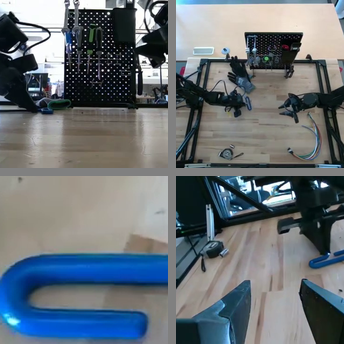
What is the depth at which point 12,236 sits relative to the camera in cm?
11.7

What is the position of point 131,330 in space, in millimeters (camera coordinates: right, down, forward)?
(12, 18, 94)

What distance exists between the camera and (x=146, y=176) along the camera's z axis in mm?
122

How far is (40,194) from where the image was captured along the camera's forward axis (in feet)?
0.404

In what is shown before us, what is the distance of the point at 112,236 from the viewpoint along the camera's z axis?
0.372ft

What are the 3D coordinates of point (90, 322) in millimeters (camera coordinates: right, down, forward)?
(2, 16, 95)

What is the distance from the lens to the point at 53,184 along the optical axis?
0.124 m

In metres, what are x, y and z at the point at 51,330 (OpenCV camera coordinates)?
(-0.008, 0.018, 0.096)

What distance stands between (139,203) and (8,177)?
4.1 centimetres

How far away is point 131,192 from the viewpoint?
4.72 inches

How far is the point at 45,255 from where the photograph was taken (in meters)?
0.107

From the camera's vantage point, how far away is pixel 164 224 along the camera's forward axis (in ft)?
0.372

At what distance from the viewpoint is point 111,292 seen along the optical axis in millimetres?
104

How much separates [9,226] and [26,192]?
13 mm
